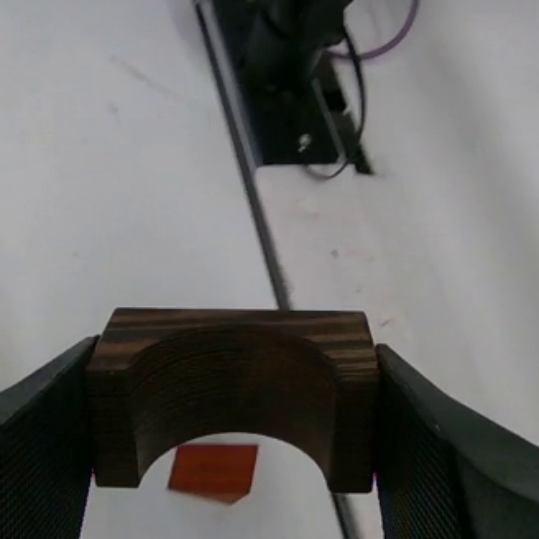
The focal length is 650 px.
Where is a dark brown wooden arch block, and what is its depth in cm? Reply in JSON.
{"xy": [176, 375], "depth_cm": 14.0}
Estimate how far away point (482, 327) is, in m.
0.524
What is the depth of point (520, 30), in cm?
73.0
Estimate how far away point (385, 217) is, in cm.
54.5
